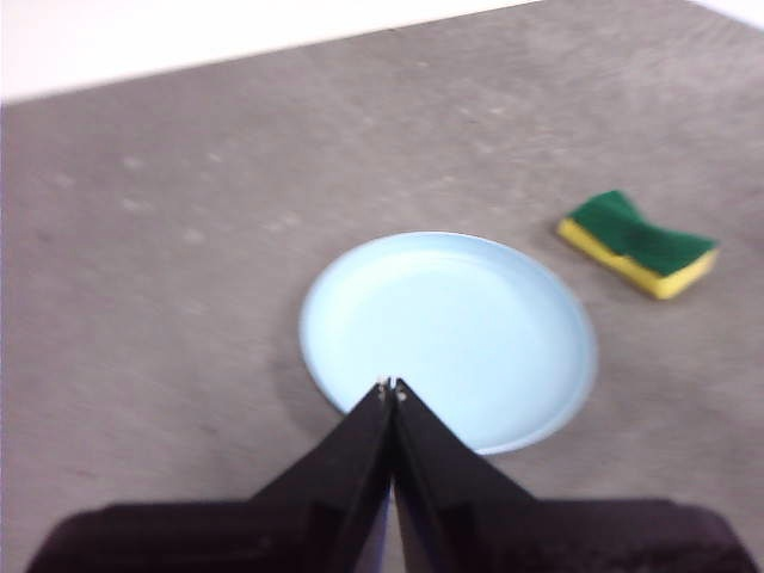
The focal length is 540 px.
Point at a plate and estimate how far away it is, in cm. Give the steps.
Location: (457, 315)
Endpoints: (308, 293), (592, 379)
Size in the image = √((592 − 308)² + (379 − 293)²) = 297 px
Real size ≈ 21.0 cm
Distance from the camera = focal length × real size ÷ size in the image = 540 × 21.0 ÷ 297 = 38.2 cm
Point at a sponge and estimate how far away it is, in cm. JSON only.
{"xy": [661, 259], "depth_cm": 42.5}
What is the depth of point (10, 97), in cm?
63.7
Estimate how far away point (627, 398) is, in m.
0.38
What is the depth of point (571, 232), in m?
0.47
